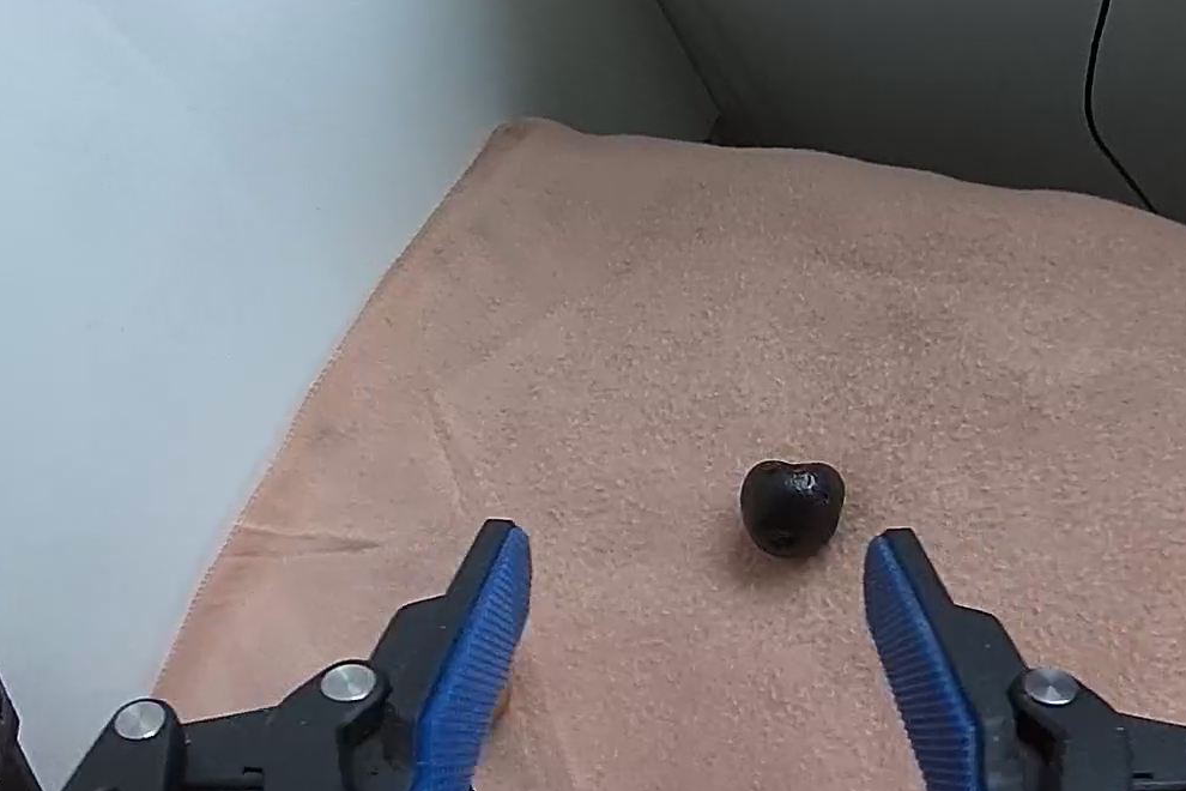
Can I get the width of the dark wrinkled fruit? (Unit: centimetres) Tell me briefly. About 2.6 centimeters, judging by the image.
Distance of the dark wrinkled fruit from the lens? (Unit: centimetres) Tell me briefly. Depth: 18.3 centimeters.
